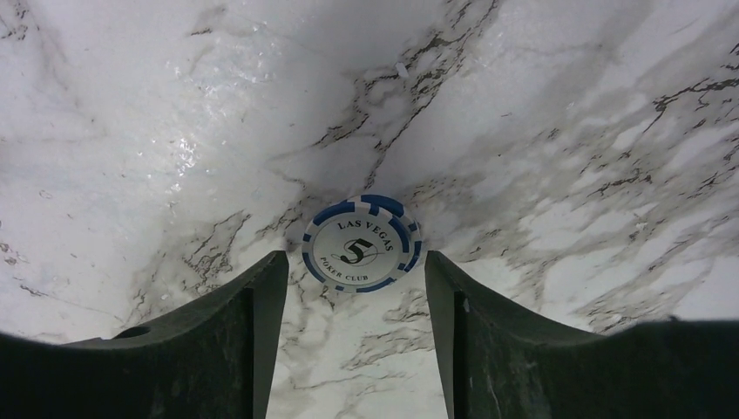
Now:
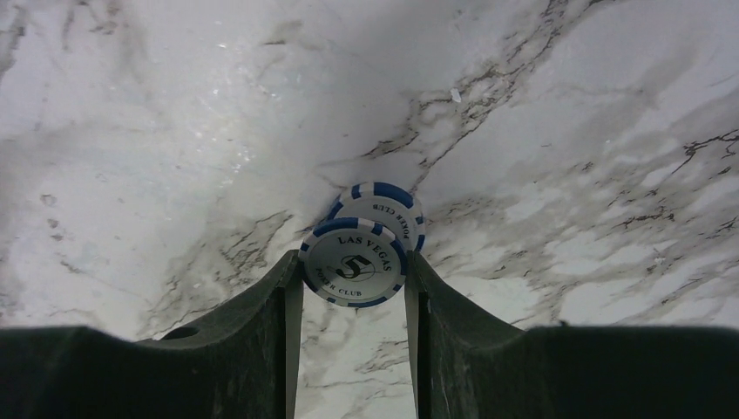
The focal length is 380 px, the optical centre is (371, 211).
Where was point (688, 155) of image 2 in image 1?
[659, 111]
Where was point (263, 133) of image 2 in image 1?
[205, 131]
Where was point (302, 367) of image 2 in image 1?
[285, 369]
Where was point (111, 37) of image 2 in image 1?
[26, 43]
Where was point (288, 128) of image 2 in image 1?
[231, 123]
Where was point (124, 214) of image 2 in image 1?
[76, 230]
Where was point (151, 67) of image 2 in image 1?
[74, 72]
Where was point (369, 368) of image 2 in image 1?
[355, 365]
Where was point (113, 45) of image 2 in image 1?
[29, 51]
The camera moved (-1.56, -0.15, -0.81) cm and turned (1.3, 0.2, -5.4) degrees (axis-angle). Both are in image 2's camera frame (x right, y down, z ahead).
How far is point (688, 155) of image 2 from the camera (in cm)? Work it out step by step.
Match in image 1: (659, 111)
Lens distortion: small
Without the rotation = (659, 111) rotated by (-1.3, -0.2, 5.4) degrees = (663, 148)
Disparity in x = 663 - 688 = -25 px
Pixels from centre = 663 - 371 = 292 px
Depth = (focal length * move right - pixels from centre * move ahead) / disparity = (380 * (-1.56) - 292 * (-0.81)) / (-25) = (-592.8 - (-236.52)) / (-25) = -356.28 / (-25) = 14.3 cm
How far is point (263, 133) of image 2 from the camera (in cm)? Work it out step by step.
Match in image 1: (205, 131)
Lens distortion: small
Without the rotation = (205, 131) rotated by (-1.3, -0.2, 5.4) degrees = (212, 125)
Disparity in x = 212 - 263 = -51 px
Pixels from centre = 212 - 371 = -159 px
Depth = (focal length * move right - pixels from centre * move ahead) / disparity = (380 * (-1.56) - (-159) * (-0.81)) / (-51) = (-592.8 - 128.79) / (-51) = -721.59 / (-51) = 14.1 cm
